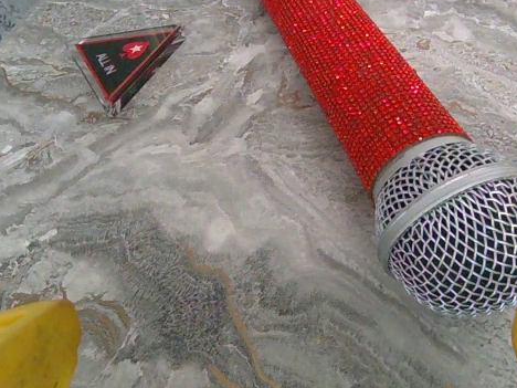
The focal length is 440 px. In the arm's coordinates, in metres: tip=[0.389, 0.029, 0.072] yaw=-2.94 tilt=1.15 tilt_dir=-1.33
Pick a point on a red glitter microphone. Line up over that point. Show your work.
Red glitter microphone: pixel (359, 82)
Where the gripper would land: (308, 384)
Gap right in the image ≈ 0.023 m
Gap up in the image ≈ 0.092 m
Image right, in the arm's axes = (cos(yaw), sin(yaw)) = (cos(-2.94), sin(-2.94)) = (-0.980, -0.200)
Image up, in the arm's axes = (-sin(yaw), cos(yaw)) = (0.200, -0.980)
Move = gap right × image right + gap up × image up = 0.023 × (-0.980, -0.200) + 0.092 × (0.200, -0.980) = (-0.004, -0.095) m
Goal = tip + move = (0.389, 0.029) + (-0.004, -0.095) = (0.385, -0.066) m
Length of the move = √((-0.004)² + (-0.095)²) = 0.095 m
Lined up before the move (within 0.02 m)? 0.095 ≥ 0.02, so no
